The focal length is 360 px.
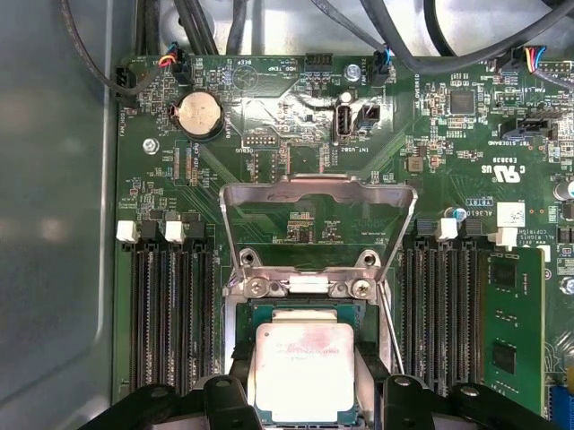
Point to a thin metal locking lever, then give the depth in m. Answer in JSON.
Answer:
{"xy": [387, 322], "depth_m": 0.161}

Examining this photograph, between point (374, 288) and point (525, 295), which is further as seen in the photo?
point (374, 288)

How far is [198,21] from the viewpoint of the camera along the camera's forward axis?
17.8 centimetres

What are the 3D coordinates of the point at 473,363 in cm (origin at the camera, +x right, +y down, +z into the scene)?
(8.5, 6.5, 15.8)

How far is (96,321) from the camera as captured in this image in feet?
0.507

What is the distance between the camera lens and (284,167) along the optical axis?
0.544ft

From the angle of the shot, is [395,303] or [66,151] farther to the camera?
[395,303]

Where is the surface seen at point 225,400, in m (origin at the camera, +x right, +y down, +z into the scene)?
(-0.016, 0.051, 0.098)

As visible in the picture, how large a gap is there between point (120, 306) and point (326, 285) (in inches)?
3.73

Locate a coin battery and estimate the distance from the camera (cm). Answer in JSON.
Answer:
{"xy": [197, 114], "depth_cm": 16.1}

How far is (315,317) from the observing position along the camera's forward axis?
0.158 meters

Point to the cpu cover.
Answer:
[318, 186]

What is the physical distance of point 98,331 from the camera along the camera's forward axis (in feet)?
0.511

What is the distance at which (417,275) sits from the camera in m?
0.161

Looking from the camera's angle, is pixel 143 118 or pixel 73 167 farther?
pixel 143 118

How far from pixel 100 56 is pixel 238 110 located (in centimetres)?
6.4

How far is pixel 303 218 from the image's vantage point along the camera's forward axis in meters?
0.165

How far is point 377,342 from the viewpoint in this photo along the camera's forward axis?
16.2 cm

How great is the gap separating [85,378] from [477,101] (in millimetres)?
213

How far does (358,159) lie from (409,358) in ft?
0.309
